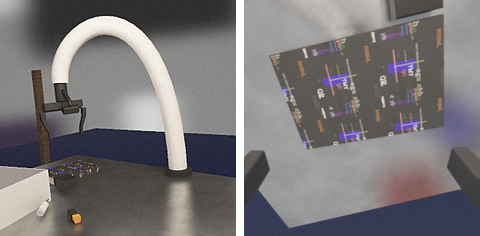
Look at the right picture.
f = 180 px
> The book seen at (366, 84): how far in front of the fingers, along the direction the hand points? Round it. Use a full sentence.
For the fingertips to be even with the book seen at (366, 84), the arm must advance 12 centimetres.
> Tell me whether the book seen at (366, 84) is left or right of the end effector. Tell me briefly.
The book seen at (366, 84) lies to the gripper's right.
